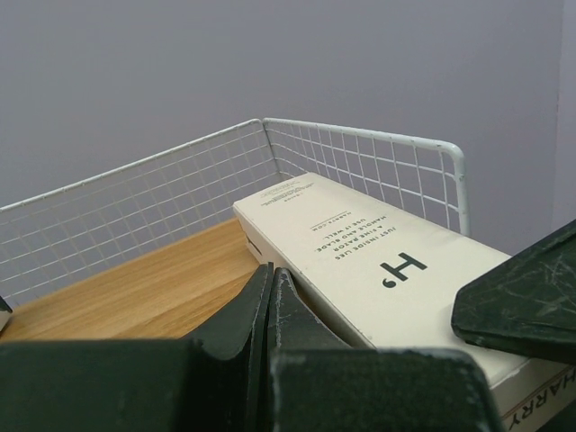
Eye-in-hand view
Please tell me the depth of pixel x=126, y=238 as seen from the camera. In mm, please. Digits only. 266
Please tell me the depth of pixel x=149, y=93 as seen from the camera. In mm, please. Digits only. 303
Please tell me the depth of pixel x=186, y=116 as seen from the camera. In mm, please. Digits only. 320
Please tell me the depth of pixel x=285, y=178 as seen from the camera. In mm, please. Digits only. 297
Please tell me the depth of pixel x=63, y=147 as seen from the camera. In mm, please. Digits only. 290
Please tell me the depth of pixel x=220, y=41 as seen from the camera. In mm, please. Digits only. 312
For this image, determine the depth of pixel x=104, y=76. In mm, please. Digits only. 286
How far do you reckon pixel x=104, y=76 is from pixel x=149, y=93 in mm? Digits only. 36
